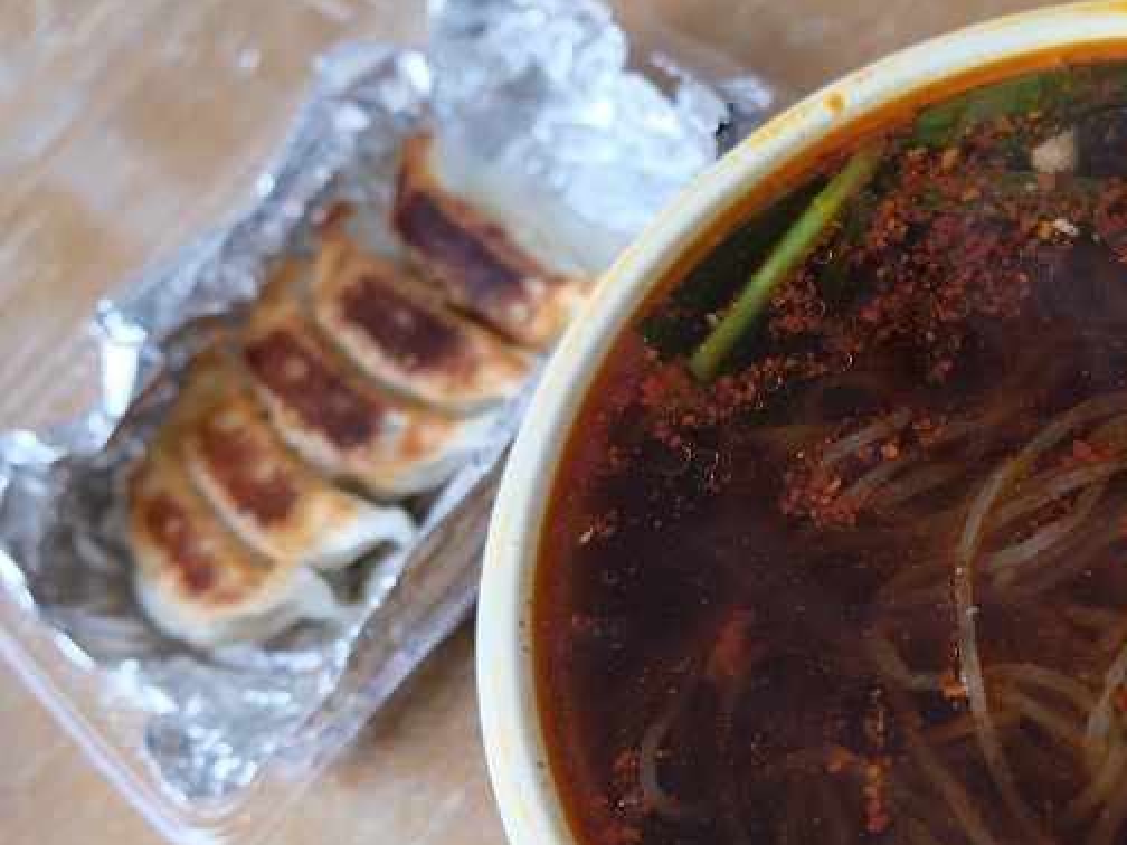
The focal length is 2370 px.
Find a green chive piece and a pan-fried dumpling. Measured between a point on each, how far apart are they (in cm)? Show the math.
Green chive piece: at (781, 264), depth ~ 40.0 cm
Pan-fried dumpling: at (345, 403), depth ~ 53.8 cm
Gap in the image plane ~ 10.6 cm
Depth gap = 53.8 - 40.0 = 13.8 cm
Straight-line distance = sqrt(gap in the image plane**2 + depth gap**2) = sqrt(10.6**2 + 13.8**2) = 17.4 cm
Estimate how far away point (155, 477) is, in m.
0.543
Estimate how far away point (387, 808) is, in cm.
49.9
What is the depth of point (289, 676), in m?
0.516
